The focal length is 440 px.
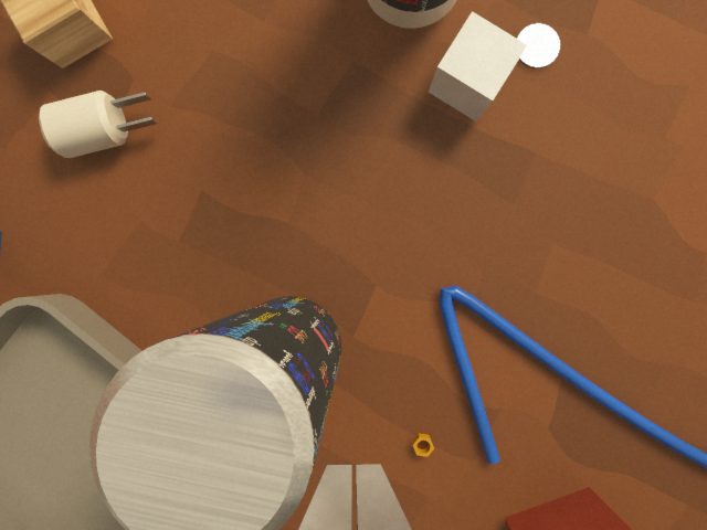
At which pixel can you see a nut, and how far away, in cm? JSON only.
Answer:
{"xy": [426, 449], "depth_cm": 22.9}

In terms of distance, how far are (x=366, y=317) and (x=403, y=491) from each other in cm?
9.4

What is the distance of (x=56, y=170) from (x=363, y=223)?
16.7 centimetres

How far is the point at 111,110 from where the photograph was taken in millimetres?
220

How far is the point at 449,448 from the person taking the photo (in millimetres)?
231

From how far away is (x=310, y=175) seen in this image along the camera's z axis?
9.18 inches

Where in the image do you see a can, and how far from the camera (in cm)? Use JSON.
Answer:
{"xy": [218, 421], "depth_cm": 9.9}

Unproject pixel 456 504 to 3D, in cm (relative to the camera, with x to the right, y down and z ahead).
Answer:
(5.4, 12.5, 23.1)

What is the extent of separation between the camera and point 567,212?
23.0 centimetres

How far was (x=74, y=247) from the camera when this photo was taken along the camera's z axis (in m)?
0.236

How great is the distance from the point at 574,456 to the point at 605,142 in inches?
6.45

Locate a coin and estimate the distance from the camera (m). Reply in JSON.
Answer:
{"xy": [539, 45], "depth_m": 0.228}

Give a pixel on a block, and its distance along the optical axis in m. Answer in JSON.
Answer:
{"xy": [475, 66], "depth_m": 0.202}

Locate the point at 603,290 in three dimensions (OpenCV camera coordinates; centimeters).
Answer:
(13.0, 1.3, 22.9)

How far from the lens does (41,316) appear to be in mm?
234

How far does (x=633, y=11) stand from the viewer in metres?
0.229

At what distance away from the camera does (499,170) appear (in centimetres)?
23.1

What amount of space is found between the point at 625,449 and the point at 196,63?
0.994 feet

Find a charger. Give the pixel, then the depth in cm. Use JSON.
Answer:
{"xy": [88, 123], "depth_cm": 21.3}

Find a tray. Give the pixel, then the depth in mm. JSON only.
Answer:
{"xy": [53, 411], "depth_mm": 233}
